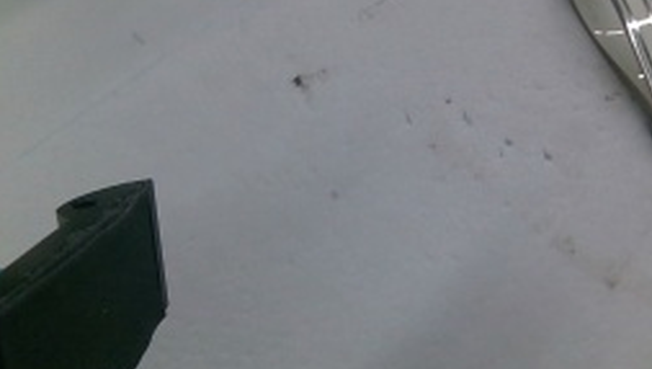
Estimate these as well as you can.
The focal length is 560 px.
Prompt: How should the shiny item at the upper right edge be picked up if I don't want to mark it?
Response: Gently, with a soft grip

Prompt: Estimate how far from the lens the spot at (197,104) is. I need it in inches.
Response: 7.4

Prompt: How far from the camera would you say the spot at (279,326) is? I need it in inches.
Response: 6.2

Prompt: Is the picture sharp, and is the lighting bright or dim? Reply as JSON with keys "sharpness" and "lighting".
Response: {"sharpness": "soft", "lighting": "dim"}

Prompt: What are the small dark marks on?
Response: The pale grey-white surface

